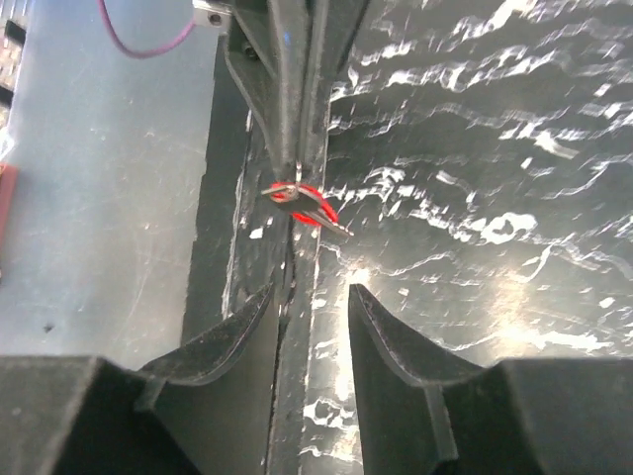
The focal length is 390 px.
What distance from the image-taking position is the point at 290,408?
0.393 meters

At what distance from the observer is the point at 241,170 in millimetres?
453

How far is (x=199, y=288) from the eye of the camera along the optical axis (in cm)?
44.4

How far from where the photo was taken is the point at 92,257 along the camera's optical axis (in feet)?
1.656

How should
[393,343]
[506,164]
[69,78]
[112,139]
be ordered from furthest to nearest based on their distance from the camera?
[69,78] > [112,139] > [506,164] > [393,343]

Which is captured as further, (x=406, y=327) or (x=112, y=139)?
(x=112, y=139)

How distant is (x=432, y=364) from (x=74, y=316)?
54.5cm

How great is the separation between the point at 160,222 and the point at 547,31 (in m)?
0.466

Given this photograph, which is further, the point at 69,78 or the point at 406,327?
the point at 69,78

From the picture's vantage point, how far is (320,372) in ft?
1.265

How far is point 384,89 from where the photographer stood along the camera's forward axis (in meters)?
0.415

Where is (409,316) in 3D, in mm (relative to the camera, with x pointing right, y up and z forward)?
(88, -71, 368)

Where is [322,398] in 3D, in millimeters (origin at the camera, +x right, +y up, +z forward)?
(6, -154, 381)

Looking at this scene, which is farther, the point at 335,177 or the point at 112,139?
the point at 112,139

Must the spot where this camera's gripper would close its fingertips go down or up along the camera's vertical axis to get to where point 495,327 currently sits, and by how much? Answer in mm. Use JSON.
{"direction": "down", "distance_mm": 56}

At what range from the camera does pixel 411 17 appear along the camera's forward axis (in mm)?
419

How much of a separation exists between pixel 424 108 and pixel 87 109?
474mm

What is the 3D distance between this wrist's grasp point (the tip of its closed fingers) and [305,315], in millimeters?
261

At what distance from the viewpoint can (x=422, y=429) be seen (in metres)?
0.053

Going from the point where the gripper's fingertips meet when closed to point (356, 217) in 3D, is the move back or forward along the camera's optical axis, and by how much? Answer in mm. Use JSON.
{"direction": "forward", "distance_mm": 252}

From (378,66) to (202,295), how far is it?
0.321 meters

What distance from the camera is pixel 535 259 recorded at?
1.123 feet

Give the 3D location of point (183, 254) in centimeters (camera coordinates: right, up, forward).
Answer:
(-15.8, -1.6, 45.9)

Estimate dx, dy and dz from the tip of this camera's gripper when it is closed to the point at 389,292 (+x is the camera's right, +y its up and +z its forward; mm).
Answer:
(72, -30, 229)

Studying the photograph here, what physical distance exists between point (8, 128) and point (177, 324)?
0.456 metres

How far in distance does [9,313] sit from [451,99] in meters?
0.632

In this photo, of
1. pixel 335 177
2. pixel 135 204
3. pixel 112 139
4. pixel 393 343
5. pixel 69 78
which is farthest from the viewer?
pixel 69 78
